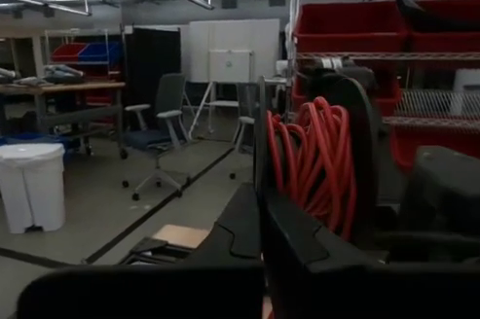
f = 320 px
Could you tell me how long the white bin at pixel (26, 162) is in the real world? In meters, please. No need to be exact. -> 0.6 m
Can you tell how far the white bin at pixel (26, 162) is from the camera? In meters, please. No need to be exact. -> 2.1 m
